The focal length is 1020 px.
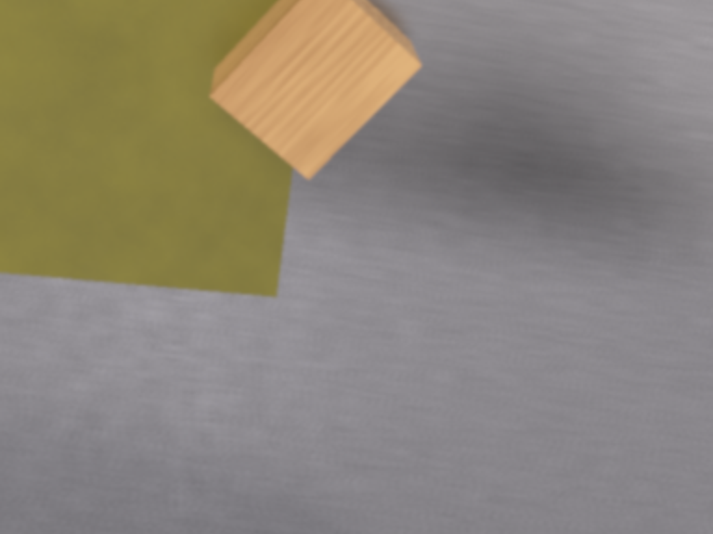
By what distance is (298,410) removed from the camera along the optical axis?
44.2 centimetres

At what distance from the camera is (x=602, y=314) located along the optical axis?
0.431 meters

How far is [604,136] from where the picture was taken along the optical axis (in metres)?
0.393

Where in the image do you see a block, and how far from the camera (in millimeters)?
(314, 69), 339 millimeters

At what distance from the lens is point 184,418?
44.0cm

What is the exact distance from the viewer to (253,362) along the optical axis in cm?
42.9

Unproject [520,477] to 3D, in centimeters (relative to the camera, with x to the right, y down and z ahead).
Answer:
(7.4, 9.4, 46.8)

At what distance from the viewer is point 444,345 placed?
432 mm

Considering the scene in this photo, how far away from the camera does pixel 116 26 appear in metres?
0.358

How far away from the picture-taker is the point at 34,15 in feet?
1.162
